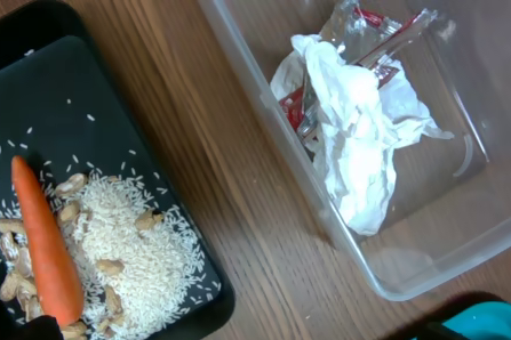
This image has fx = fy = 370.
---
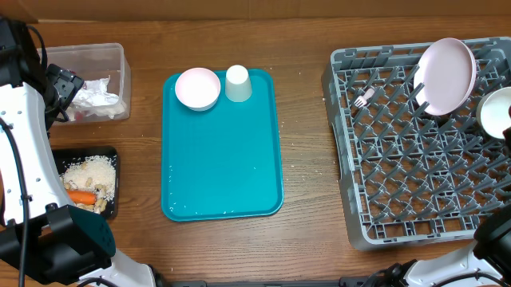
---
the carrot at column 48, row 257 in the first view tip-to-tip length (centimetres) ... 13.6
